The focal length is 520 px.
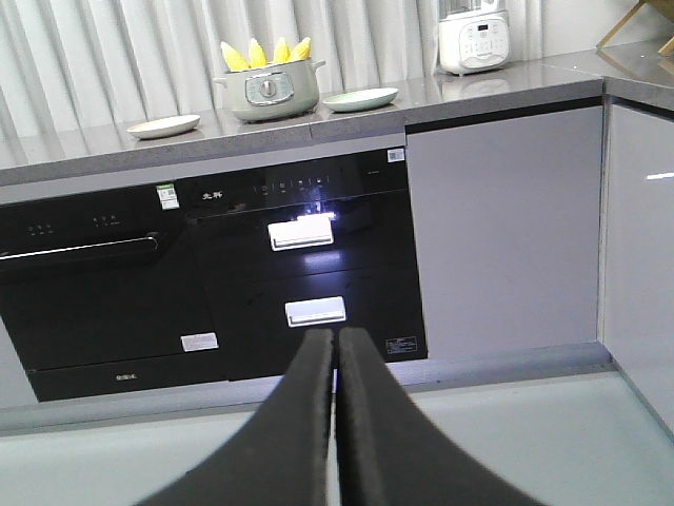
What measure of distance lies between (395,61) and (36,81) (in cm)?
128.5

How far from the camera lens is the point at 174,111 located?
74.72 inches

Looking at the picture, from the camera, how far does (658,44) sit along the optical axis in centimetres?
155.1

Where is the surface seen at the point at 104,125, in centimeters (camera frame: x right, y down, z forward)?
(-83.8, -40.2, 190.6)

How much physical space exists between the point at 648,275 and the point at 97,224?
4.325ft

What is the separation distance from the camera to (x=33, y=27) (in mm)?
1797

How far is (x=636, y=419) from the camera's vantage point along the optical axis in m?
1.31

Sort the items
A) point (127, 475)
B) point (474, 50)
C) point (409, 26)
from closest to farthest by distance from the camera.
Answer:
point (127, 475) < point (474, 50) < point (409, 26)

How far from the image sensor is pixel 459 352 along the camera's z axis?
150.0 cm

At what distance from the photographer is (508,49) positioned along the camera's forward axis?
1.58 m

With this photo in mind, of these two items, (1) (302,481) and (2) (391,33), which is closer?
(1) (302,481)

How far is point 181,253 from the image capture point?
4.589 ft

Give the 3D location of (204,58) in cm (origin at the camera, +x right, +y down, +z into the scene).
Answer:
(-46.0, -62.4, 183.7)

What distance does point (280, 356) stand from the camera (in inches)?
59.98

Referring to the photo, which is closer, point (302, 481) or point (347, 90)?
point (302, 481)

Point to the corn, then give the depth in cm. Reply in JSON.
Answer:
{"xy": [280, 52], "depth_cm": 147.2}

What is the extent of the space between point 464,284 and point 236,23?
1.15 metres

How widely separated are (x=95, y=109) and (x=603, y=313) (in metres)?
1.78
